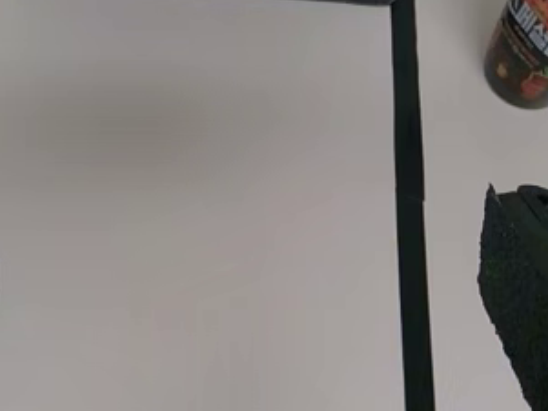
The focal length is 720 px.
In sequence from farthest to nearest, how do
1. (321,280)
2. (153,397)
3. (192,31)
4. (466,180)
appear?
(192,31) → (466,180) → (321,280) → (153,397)

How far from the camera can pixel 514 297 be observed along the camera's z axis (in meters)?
0.100

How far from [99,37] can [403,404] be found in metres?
0.319

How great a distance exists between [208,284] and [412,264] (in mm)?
128

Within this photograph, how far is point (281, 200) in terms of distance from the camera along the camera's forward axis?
0.466 meters

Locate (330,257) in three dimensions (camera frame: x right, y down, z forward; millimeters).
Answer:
(36, 32, 453)

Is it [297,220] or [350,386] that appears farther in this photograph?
[297,220]

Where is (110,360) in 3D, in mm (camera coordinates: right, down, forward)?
(-95, 90, 424)

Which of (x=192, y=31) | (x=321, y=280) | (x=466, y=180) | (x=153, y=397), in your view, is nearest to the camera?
(x=153, y=397)

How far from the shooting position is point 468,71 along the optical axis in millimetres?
509

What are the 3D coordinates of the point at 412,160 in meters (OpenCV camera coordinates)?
(0.094, -0.030, 0.481)

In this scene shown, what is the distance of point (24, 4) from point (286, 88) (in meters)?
0.200

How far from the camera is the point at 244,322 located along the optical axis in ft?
1.430

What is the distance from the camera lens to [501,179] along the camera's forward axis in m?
0.480

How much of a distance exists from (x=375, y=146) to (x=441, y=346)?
0.138 m

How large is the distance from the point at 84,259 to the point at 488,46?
1.015 feet

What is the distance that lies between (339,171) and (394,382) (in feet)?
0.454

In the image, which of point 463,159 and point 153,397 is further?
point 463,159

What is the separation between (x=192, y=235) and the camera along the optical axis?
45.4 centimetres

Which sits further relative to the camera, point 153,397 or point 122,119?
point 122,119

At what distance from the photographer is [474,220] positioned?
0.467 metres

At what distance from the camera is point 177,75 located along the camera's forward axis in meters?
0.496

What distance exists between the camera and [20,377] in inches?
16.46
